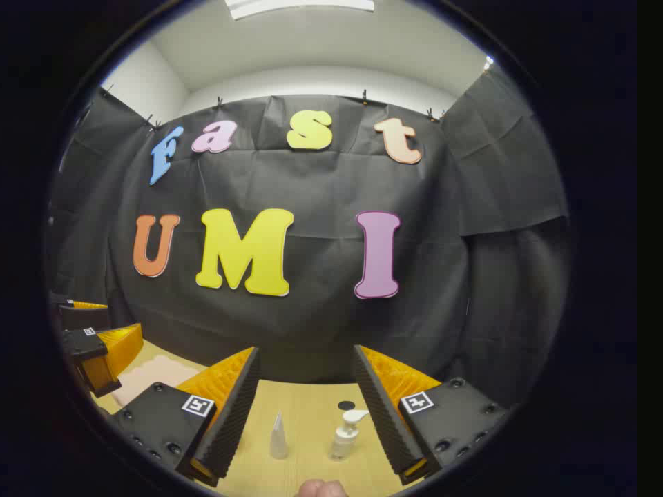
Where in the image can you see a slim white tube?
(278, 436)

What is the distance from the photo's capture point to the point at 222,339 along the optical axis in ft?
2.368

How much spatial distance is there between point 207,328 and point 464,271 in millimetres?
1085

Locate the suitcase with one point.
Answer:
(150, 376)

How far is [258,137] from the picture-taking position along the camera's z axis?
866mm

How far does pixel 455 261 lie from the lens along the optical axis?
2.824 ft

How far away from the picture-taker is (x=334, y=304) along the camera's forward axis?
0.730 metres

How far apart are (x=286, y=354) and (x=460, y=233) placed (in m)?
0.920

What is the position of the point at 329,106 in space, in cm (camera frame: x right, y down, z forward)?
(1.9, -78.8, 91.0)

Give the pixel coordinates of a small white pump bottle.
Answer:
(345,435)

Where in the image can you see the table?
(306,414)

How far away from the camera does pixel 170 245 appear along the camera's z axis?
812 millimetres

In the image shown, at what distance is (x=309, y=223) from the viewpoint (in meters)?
0.780

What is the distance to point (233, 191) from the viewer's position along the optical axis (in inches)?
32.00

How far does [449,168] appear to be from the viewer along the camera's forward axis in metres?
0.984

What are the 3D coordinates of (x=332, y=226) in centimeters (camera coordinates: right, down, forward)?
(0.5, -8.6, 78.0)

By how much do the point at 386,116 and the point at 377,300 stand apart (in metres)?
0.985

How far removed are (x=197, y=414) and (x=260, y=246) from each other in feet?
2.439
